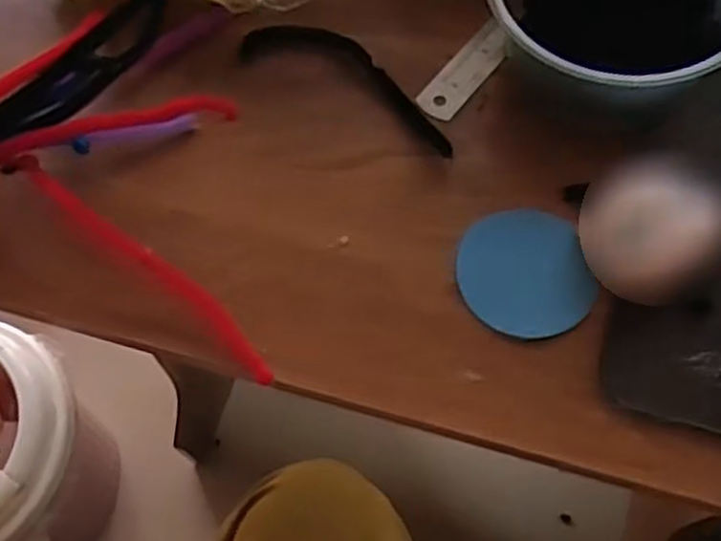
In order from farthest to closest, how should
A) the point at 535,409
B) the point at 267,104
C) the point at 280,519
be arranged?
the point at 280,519
the point at 267,104
the point at 535,409

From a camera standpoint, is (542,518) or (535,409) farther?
(542,518)

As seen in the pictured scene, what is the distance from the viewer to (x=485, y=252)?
1.060 ft

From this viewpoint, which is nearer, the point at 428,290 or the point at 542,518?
the point at 428,290

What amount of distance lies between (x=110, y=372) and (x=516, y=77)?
29.04 inches

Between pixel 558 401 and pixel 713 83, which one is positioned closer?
pixel 558 401

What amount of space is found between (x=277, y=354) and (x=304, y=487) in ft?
0.84

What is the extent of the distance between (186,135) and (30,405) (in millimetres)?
466

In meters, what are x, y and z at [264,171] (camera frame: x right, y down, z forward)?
(-0.044, -0.045, 0.348)

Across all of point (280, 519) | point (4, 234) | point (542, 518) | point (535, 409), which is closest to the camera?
point (535, 409)

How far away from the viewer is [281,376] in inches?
12.03

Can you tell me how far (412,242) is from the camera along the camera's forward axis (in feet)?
1.09

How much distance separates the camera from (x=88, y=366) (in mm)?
940

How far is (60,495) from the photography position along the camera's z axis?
0.74 meters

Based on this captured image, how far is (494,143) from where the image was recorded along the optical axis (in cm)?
34.8

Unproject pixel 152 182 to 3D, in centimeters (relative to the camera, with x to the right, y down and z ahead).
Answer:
(-9.2, -3.9, 34.0)

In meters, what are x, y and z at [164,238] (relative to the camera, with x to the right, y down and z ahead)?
(-0.083, -0.014, 0.327)

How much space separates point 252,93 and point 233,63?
2.0 centimetres

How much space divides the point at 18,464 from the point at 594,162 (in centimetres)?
58.9

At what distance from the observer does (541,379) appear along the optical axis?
0.994 feet

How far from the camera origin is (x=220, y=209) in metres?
0.34

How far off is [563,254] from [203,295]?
0.494ft

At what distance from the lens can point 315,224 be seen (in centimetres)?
33.6
